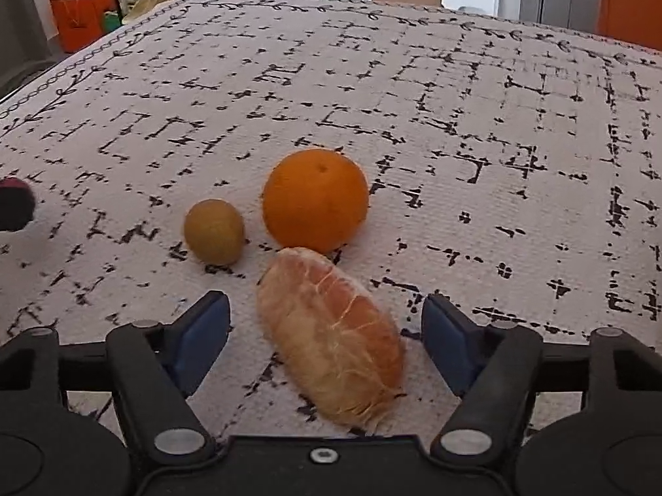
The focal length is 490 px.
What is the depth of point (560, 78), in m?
0.281
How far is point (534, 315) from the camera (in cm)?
16.0
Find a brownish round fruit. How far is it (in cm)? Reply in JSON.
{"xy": [213, 226], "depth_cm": 18.5}
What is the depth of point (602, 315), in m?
0.155
